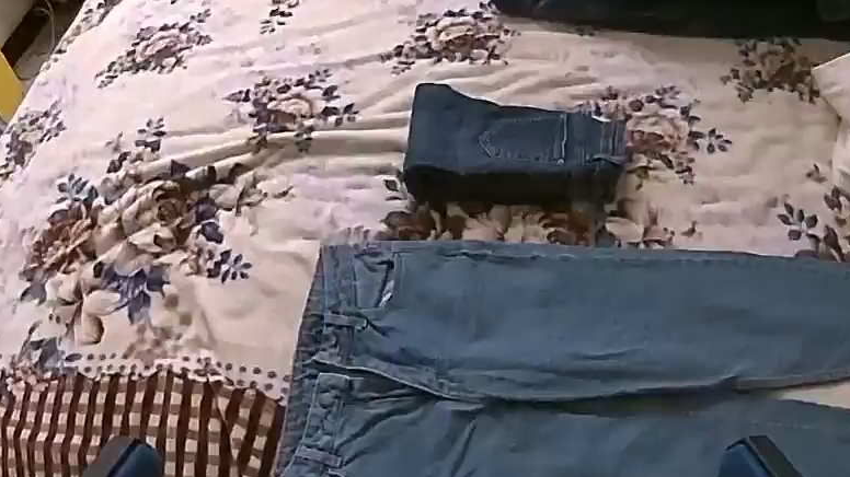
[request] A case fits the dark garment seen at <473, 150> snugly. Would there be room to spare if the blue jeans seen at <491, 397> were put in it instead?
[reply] No.
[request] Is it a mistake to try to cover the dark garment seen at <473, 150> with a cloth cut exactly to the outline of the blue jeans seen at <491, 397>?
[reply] No.
